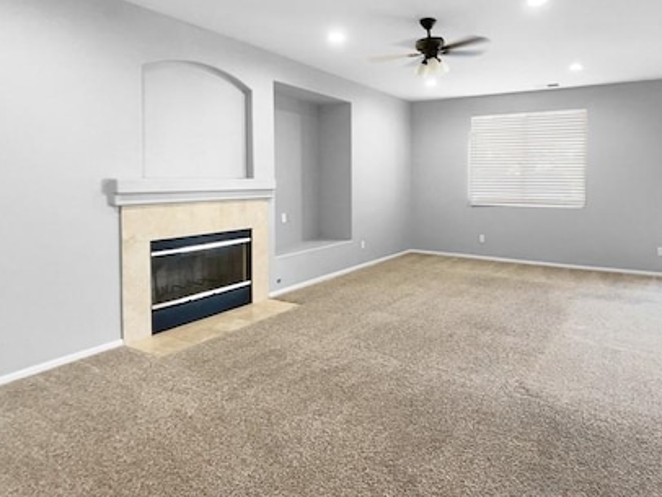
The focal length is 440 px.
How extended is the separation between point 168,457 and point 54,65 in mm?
2807

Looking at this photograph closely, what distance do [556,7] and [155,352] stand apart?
14.1 feet

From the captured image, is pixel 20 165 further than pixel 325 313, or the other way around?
pixel 325 313

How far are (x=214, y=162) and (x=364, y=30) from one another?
204cm

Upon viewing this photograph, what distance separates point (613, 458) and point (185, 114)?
4.33 meters

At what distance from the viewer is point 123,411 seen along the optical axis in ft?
9.55

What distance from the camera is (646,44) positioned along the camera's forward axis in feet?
13.1

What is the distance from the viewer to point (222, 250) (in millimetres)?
4836

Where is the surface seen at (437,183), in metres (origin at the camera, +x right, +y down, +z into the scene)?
(1.95, -1.19, 7.64)

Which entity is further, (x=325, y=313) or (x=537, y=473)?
(x=325, y=313)

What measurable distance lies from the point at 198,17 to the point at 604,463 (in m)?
4.44

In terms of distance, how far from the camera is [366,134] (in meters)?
6.68

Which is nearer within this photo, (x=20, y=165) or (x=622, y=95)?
(x=20, y=165)

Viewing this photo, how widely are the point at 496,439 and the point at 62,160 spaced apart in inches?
136

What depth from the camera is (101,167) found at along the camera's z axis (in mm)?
3738

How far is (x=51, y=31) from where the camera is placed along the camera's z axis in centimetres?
337

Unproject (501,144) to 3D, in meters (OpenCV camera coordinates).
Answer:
(2.89, -1.76, 6.94)

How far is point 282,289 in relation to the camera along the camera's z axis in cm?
555

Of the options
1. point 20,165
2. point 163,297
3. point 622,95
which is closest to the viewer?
point 20,165

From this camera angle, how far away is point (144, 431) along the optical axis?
2.66 meters

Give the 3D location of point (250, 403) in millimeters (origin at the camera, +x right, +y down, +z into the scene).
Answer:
(-457, 924, 2880)

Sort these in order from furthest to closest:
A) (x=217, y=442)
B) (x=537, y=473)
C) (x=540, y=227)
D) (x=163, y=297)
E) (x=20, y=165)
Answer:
(x=540, y=227) → (x=163, y=297) → (x=20, y=165) → (x=217, y=442) → (x=537, y=473)

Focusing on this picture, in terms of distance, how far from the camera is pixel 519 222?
6875 mm
